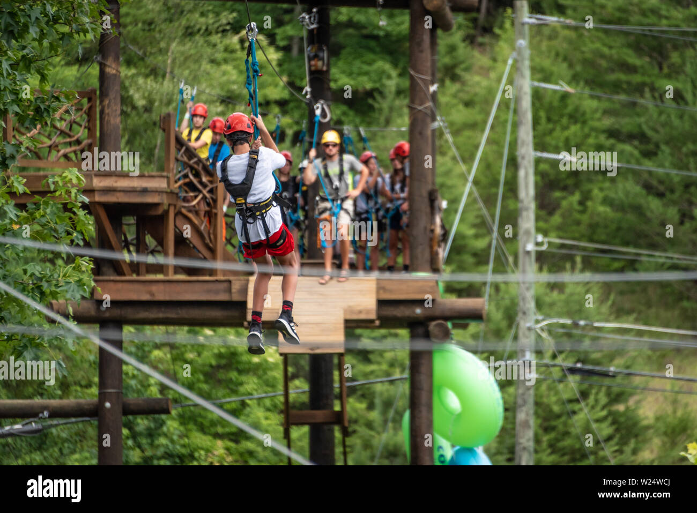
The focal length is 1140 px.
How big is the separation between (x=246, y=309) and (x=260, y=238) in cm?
323

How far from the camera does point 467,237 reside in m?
29.2

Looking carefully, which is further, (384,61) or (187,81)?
(384,61)

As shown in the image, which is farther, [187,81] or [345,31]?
[345,31]

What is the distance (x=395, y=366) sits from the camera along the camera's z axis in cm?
2569

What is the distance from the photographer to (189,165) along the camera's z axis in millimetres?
12078

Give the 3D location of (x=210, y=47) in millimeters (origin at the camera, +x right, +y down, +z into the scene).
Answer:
(-2964, -4489, 24375)

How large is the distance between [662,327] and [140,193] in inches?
875

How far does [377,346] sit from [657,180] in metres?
14.8

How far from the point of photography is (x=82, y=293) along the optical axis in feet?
31.8

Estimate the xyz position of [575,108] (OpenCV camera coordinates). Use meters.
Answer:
(6.33, -4.15, 31.75)

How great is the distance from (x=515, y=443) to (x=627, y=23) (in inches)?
621

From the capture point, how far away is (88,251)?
10938 mm

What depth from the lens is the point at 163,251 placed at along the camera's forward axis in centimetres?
1162

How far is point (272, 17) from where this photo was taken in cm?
3055

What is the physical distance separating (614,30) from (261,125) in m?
27.1

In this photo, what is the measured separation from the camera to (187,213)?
1226 cm

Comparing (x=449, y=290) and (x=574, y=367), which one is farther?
(x=449, y=290)

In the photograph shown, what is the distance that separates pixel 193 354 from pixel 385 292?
9382 mm

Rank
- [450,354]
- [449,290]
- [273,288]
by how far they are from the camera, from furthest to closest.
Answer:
[449,290] > [450,354] > [273,288]

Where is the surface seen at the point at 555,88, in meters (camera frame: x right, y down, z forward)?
(3.72, -3.03, 20.45)

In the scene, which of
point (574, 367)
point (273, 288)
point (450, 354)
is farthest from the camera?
point (574, 367)

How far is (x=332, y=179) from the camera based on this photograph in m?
11.5
